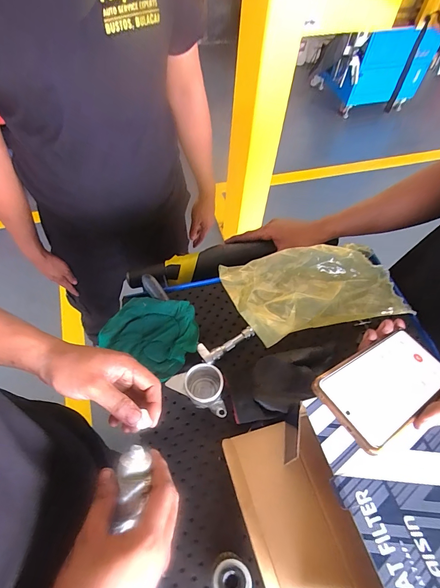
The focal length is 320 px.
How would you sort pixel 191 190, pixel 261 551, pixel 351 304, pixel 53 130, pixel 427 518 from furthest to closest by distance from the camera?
1. pixel 191 190
2. pixel 53 130
3. pixel 351 304
4. pixel 261 551
5. pixel 427 518

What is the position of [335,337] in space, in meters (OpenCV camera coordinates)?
(0.173, 0.068, 0.492)

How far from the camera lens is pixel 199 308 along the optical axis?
536mm

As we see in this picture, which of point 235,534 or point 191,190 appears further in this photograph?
point 191,190

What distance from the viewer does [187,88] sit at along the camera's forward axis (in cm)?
74.5

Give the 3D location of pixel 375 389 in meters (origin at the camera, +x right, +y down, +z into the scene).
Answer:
(0.151, 0.095, 0.315)

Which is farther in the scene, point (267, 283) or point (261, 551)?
point (267, 283)

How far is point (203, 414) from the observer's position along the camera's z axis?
0.432m

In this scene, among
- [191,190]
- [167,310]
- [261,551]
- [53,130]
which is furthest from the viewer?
[191,190]

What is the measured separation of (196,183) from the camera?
87.4 cm

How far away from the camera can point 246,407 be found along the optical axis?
1.419 ft

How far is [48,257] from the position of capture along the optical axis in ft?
2.707

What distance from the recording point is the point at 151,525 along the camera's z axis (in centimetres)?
24.7

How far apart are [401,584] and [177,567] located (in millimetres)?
223

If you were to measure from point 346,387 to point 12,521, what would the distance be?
0.309 meters

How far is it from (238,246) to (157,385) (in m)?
0.361

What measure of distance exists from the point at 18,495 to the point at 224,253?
1.626 feet

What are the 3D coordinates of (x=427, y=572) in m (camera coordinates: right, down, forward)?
(0.188, 0.254, 0.278)

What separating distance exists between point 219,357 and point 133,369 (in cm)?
15.1

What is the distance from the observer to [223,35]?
1.134 metres

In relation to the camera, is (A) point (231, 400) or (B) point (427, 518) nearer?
(B) point (427, 518)

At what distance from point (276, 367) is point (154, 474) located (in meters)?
0.236

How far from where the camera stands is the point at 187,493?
377 millimetres
